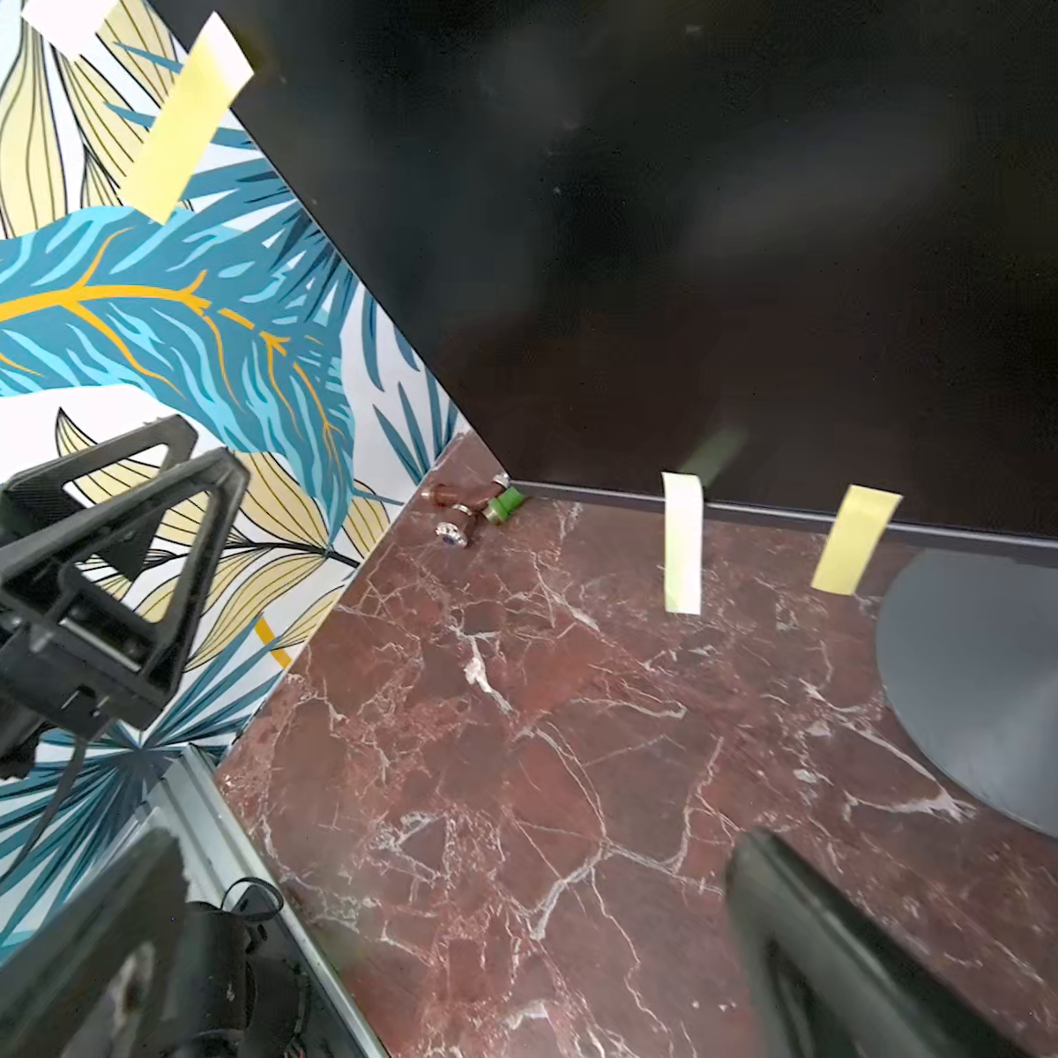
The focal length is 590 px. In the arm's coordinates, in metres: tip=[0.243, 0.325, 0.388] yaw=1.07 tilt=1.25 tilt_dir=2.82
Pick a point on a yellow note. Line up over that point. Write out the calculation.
Yellow note: at (864, 516)
Spot straight below the gripper: (766, 1041)
Error right in the picture ≈ 0.121 m
Error up in the picture ≈ 0.166 m
Picture right, in the arm's axes = (cos(yaw), sin(yaw)) = (cos(1.07), sin(1.07)) = (0.480, 0.877)
Picture up, in the arm's axes = (-sin(yaw), cos(yaw)) = (-0.877, 0.480)
Move = error right · picture right + error up · picture up = 0.121 · (0.480, 0.877) + 0.166 · (-0.877, 0.480) = (-0.088, 0.186) m
Goal = tip + move = (0.243, 0.325) + (-0.088, 0.186) = (0.155, 0.511) m
Distance to move = √((-0.088)² + 0.186²) = 0.206 m
Lined up before moving (within 0.02 m)? 0.206 ≥ 0.02, so no
